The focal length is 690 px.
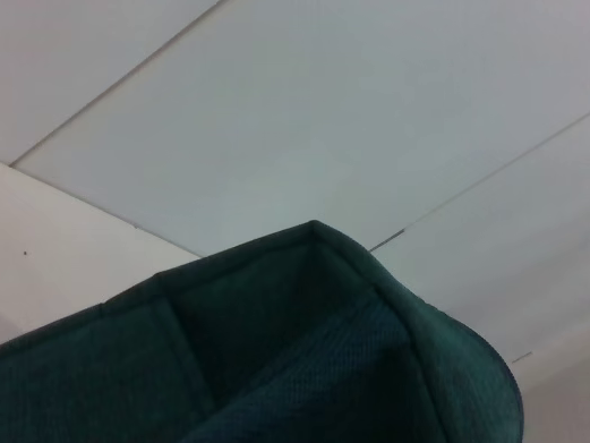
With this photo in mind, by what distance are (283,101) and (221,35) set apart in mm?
82

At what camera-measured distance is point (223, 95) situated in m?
0.458

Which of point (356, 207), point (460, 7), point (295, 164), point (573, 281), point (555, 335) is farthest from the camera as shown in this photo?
point (555, 335)

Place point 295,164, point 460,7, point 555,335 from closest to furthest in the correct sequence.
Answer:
1. point 460,7
2. point 295,164
3. point 555,335

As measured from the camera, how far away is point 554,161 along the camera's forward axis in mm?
707

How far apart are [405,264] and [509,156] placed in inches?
7.07

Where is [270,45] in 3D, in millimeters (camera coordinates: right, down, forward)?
(-16, -112, 436)

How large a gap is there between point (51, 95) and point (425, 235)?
17.54 inches

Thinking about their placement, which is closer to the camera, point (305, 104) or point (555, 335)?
point (305, 104)

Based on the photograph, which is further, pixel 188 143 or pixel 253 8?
pixel 188 143

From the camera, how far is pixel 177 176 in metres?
0.510

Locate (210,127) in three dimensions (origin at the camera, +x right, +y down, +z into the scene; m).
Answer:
(-0.059, -0.066, 0.478)

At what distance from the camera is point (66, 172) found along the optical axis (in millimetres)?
465

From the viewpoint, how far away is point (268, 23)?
0.421 metres

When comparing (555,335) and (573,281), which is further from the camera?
(555,335)

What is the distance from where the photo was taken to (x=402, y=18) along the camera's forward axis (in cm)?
46.0

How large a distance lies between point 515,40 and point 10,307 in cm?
39.7

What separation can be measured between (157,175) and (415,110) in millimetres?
208

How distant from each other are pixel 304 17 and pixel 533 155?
347 mm

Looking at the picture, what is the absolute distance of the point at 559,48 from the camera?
0.552 metres

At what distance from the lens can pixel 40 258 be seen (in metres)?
0.416

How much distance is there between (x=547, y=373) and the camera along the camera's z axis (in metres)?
1.557

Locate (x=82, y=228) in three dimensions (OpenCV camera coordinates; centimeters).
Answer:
(-14.7, 0.5, 47.6)
